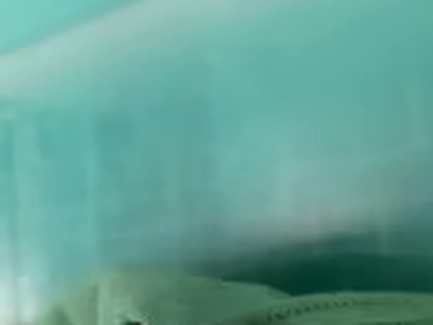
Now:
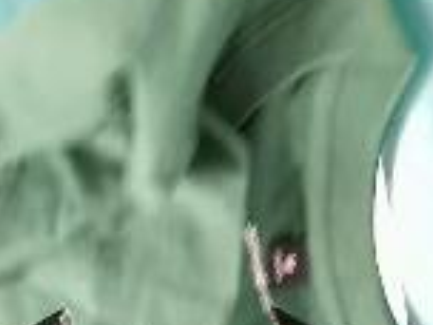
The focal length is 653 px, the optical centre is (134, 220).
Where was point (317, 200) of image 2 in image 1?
out of view
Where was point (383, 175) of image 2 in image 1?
out of view
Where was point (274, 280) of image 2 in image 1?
out of view
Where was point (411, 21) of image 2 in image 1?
out of view
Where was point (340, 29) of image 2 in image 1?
out of view
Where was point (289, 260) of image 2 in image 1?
out of view
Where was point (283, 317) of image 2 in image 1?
on the gripper
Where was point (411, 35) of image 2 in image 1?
out of view
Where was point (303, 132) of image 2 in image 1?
out of view
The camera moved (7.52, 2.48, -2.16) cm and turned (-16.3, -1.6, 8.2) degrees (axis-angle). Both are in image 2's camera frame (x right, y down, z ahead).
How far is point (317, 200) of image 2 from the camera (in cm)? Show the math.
In image 1: out of view, so can't triangulate
Depth by eye ≈ 24.0 cm
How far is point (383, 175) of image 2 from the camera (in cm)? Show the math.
In image 1: out of view, so can't triangulate
Depth by eye ≈ 22.6 cm
